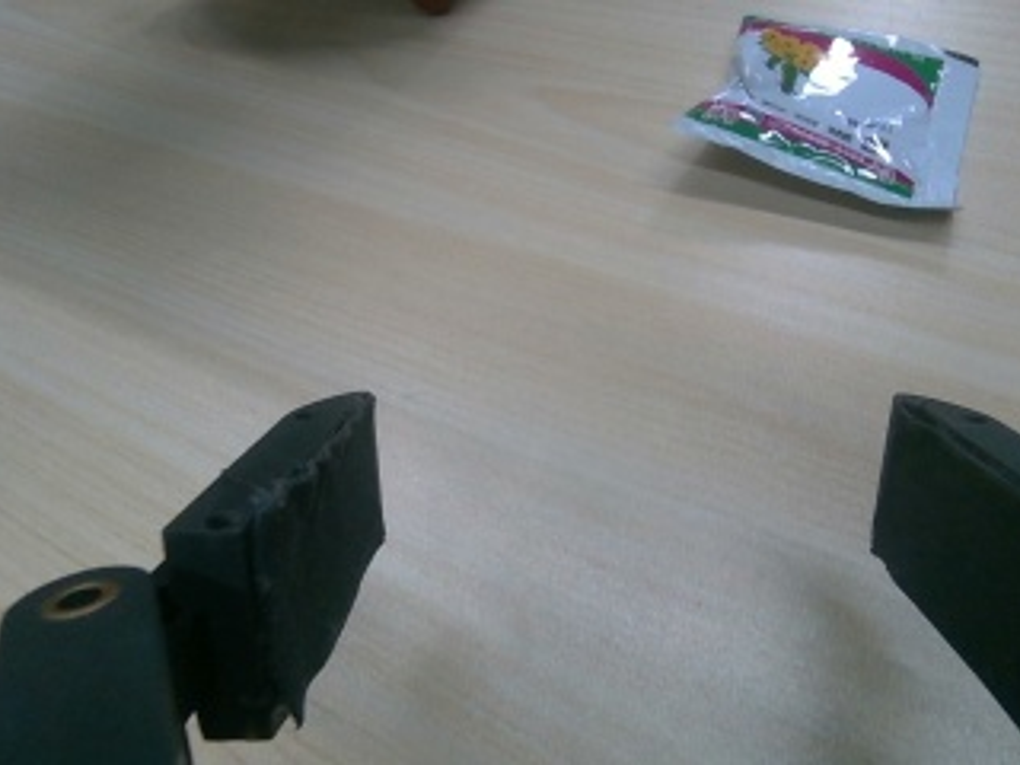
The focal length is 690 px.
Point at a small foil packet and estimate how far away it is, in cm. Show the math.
Location: (836, 109)
Edges: (726, 76), (963, 140)
Apparent size = √((963 − 726)² + (140 − 76)²) = 245 px
Real size ≈ 6.4 cm
Depth = focal length × real size ÷ apparent size = 690 × 6.4 ÷ 245 = 18.0 cm
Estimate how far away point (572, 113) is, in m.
0.201
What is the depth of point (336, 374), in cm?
15.1
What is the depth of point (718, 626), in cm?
11.4
